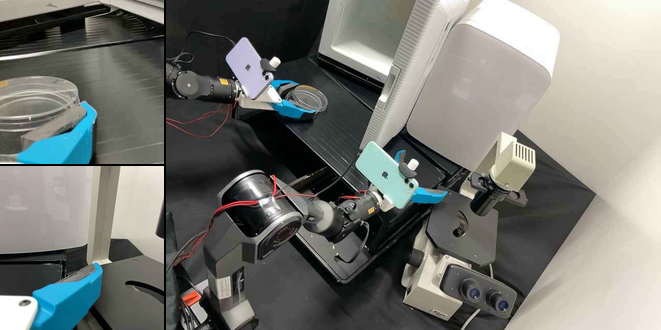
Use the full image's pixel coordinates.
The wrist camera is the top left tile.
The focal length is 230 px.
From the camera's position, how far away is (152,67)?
28.6 centimetres

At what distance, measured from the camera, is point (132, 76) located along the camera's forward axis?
273 mm

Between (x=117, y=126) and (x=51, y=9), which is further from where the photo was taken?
(x=51, y=9)

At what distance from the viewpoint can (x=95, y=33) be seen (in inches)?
15.80

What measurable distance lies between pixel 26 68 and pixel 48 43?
86 mm

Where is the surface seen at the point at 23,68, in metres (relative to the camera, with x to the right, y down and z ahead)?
(-0.080, -0.019, 0.311)

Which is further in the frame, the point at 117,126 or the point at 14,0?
the point at 14,0

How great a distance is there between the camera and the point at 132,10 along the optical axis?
0.363 meters

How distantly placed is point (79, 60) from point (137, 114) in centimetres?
13.8

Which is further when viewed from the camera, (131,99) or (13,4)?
(13,4)

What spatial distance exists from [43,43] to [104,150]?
256 mm

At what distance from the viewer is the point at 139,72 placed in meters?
0.279

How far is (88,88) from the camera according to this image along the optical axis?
0.257 metres

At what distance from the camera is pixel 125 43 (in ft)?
1.187

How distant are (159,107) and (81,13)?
0.290 metres

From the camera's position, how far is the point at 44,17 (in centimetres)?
41.9

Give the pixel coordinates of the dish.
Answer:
[21,109]

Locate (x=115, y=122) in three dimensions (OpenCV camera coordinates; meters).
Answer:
(0.031, 0.037, 0.202)
